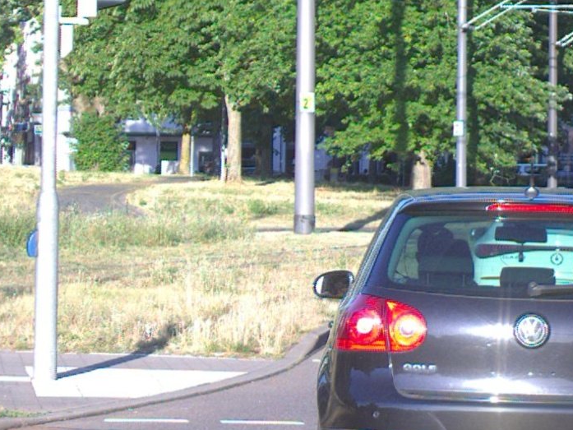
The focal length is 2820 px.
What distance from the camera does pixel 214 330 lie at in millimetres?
23833

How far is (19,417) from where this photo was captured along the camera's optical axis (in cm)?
1640

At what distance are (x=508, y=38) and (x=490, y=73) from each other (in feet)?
3.63

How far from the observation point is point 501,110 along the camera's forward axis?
7950 centimetres

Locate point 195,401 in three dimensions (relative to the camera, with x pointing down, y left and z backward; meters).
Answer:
(1.20, 0.59, -18.28)

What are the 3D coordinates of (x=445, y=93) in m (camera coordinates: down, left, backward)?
(-3.38, -4.47, -78.74)

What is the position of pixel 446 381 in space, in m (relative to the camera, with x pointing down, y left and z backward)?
(0.63, -0.61, -10.69)

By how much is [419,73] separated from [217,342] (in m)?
55.3

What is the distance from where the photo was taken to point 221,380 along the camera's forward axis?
19.9m

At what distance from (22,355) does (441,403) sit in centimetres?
1149

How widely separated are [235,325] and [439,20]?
54.5 metres

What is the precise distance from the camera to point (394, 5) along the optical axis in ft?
258

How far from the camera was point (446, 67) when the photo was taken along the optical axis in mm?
79260

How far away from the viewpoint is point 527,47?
256 ft

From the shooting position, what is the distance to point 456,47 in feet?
260

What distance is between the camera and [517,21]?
3050 inches
